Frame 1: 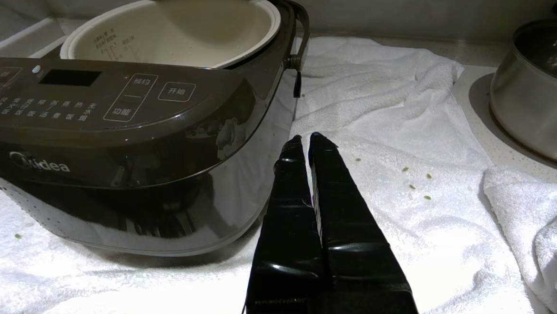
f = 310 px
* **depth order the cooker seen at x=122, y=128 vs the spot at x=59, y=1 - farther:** The spot at x=59, y=1
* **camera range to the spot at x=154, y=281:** 32.5 centimeters
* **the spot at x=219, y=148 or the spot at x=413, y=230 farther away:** The spot at x=413, y=230
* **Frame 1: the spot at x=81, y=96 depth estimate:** 18.2 centimeters
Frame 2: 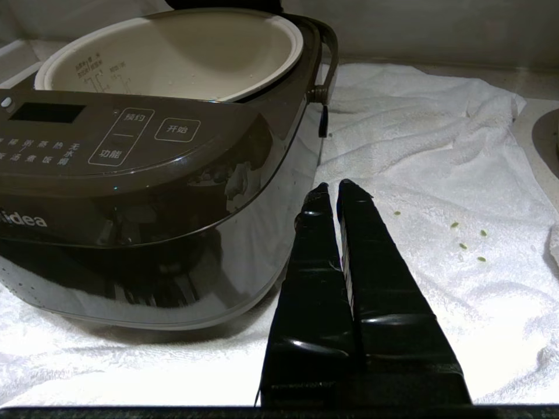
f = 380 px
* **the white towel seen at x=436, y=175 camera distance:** 46.4 centimeters
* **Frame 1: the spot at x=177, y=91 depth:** 17.4 centimeters
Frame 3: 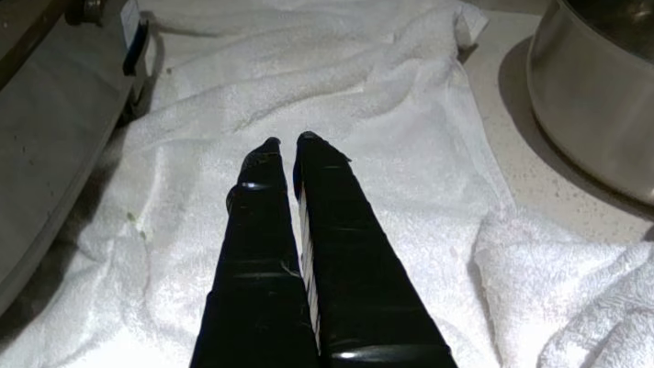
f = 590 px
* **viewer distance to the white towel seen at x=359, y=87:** 52.6 centimeters
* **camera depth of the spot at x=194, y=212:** 40.8 centimeters
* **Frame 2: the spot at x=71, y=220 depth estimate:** 17.8 centimeters
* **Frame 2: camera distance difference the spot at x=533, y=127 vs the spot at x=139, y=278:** 30.0 centimeters
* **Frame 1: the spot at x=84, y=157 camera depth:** 16.7 centimeters
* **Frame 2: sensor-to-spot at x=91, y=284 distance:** 23.6 centimeters
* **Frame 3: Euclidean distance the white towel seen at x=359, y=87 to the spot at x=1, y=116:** 32.1 centimeters
